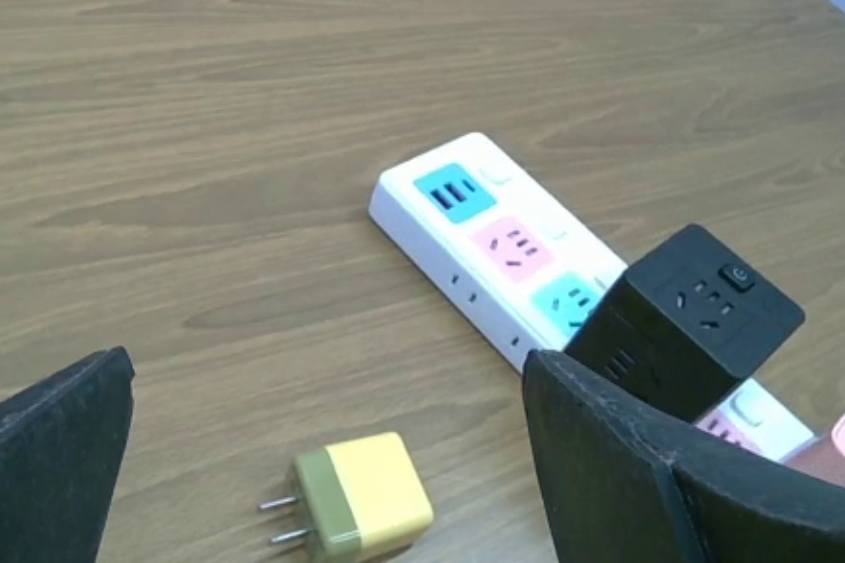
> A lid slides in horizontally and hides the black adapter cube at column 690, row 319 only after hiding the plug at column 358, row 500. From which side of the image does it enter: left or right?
Left.
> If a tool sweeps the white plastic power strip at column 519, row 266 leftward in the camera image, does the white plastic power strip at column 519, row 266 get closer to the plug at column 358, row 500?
Yes.
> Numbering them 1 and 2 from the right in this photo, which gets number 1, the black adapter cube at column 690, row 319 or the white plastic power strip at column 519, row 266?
The black adapter cube.
